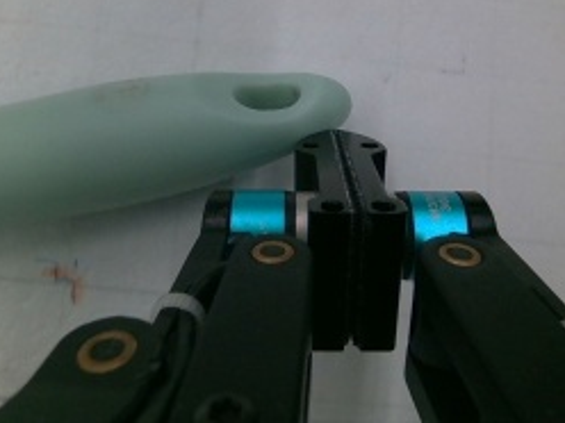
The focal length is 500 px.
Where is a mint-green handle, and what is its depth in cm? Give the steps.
Location: (121, 144)
Edge pixels: (60, 93), (84, 211)
Size in the image = sqrt((84 - 60)^2 + (211 - 93)^2) = 120 px
Actual size: about 2.5 cm
Depth = focal length * actual size / size in the image = 500 * 2.5 / 120 = 10.4 cm
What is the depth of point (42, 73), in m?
0.113
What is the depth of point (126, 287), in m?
0.109
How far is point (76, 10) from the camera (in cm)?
11.6
